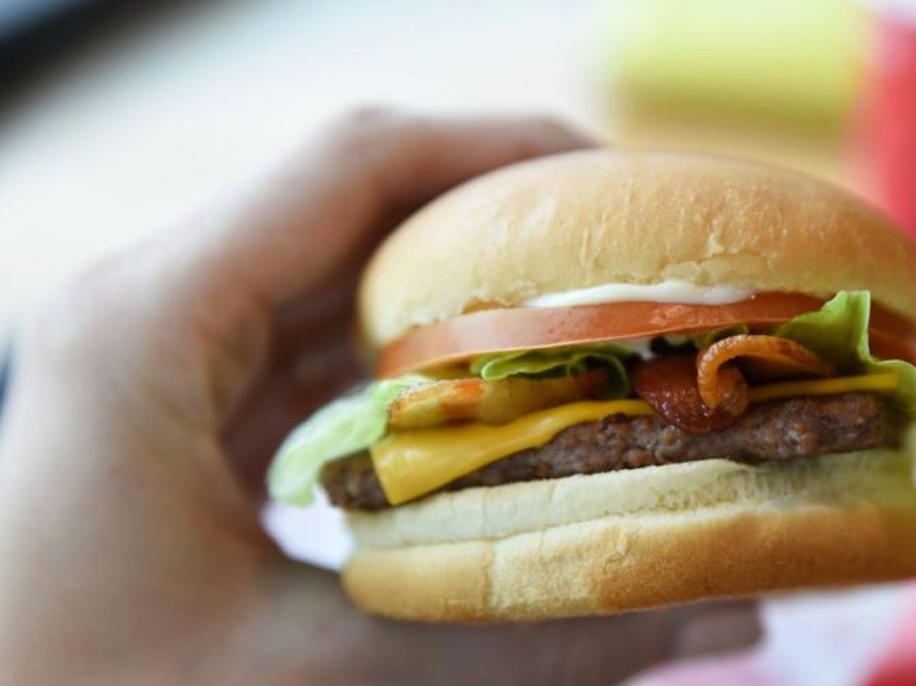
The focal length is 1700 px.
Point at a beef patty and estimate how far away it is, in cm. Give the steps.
Location: (659, 445)
Opposite edges: (324, 486), (904, 417)
Size in pixels = √((904 - 324)² + (486 - 417)²) = 584 px
Real size ≈ 10.1 cm
Depth = focal length · real size / size in pixels = 1700 · 10.1 / 584 = 29.4 cm
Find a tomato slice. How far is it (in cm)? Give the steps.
Location: (614, 328)
Opposite edges: (381, 349), (904, 320)
Size in pixels = √((904 - 381)² + (349 - 320)²) = 524 px
Real size ≈ 9.0 cm
Depth = focal length · real size / size in pixels = 1700 · 9.0 / 524 = 29.2 cm
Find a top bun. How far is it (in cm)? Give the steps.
Location: (637, 240)
Opposite edges: (380, 248), (898, 232)
Size in pixels = √((898 - 380)² + (248 - 232)²) = 518 px
Real size ≈ 9.0 cm
Depth = focal length · real size / size in pixels = 1700 · 9.0 / 518 = 29.5 cm
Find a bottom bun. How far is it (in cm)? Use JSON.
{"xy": [643, 541], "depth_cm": 28.4}
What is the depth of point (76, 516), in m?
0.31
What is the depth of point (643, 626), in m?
0.36
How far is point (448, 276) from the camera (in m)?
0.30
